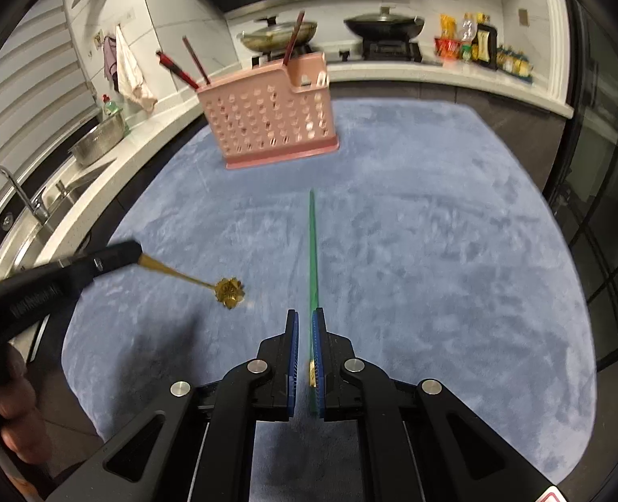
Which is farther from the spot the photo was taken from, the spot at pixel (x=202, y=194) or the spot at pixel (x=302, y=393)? the spot at pixel (x=202, y=194)
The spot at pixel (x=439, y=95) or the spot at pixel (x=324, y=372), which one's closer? the spot at pixel (x=324, y=372)
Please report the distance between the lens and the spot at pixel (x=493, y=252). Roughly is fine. 0.20 m
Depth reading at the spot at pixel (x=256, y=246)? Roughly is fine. 0.26 m
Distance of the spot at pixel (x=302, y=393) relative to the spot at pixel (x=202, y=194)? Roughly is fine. 0.31 m
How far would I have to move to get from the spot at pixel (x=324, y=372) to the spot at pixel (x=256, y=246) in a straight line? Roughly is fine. 0.20 m
